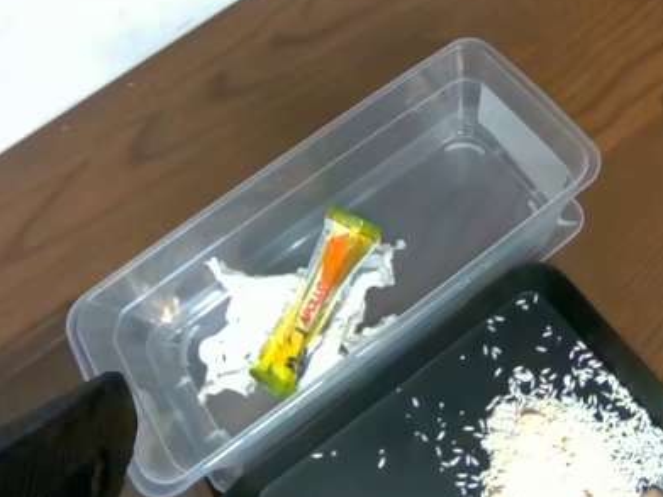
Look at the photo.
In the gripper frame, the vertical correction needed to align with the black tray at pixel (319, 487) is 0.243 m down.
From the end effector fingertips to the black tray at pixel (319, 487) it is 0.313 m.
